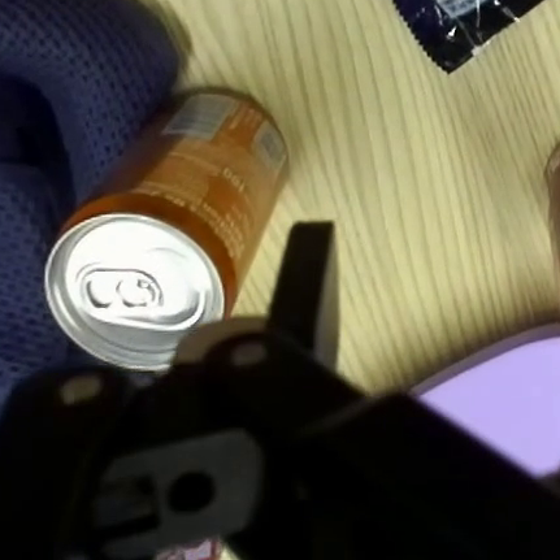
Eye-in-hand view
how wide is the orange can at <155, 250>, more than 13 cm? No
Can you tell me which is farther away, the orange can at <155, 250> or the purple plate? The purple plate
